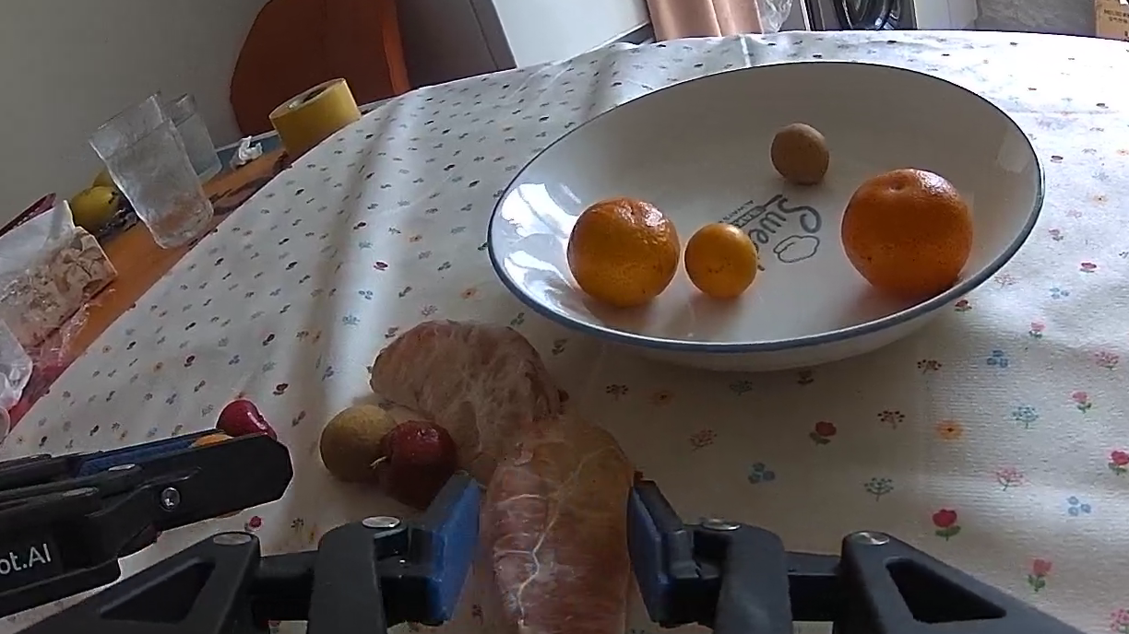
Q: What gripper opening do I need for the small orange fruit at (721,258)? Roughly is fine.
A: 26 mm
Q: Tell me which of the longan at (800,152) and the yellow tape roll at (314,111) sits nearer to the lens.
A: The longan
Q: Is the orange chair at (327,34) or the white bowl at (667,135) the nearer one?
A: The white bowl
